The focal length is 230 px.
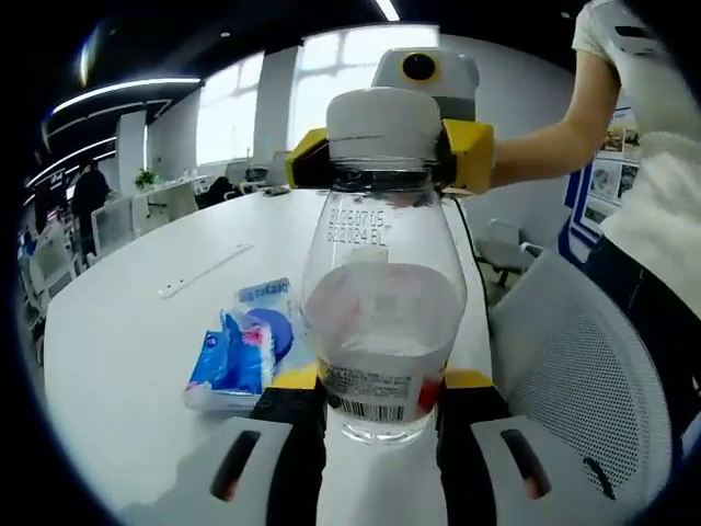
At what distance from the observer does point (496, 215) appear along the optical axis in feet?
5.884

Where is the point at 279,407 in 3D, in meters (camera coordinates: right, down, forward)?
(-0.035, 0.051, 0.071)

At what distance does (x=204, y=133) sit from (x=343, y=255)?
15.660 ft

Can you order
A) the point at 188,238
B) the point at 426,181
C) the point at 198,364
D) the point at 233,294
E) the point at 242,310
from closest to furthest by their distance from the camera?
the point at 426,181 < the point at 198,364 < the point at 242,310 < the point at 233,294 < the point at 188,238

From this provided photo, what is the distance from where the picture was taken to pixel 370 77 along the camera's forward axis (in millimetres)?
1905

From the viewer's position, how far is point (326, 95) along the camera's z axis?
6.982 feet

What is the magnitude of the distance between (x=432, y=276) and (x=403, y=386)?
0.039 m

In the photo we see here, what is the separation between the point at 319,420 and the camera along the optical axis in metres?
0.076

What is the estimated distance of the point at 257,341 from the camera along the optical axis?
0.838 feet

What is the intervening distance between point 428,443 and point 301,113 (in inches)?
123.23

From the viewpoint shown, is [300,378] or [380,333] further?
[300,378]

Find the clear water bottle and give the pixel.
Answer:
(381,296)

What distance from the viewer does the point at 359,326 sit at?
0.207 feet

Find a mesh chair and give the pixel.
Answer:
[581,385]

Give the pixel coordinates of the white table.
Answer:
(121,329)

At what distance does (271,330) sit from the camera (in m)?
0.278

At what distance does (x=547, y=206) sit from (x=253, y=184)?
9.522 ft

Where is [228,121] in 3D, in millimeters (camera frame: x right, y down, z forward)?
(-2325, -2387, 2603)

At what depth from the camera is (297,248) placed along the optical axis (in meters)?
0.559

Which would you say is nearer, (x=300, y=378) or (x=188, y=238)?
(x=300, y=378)
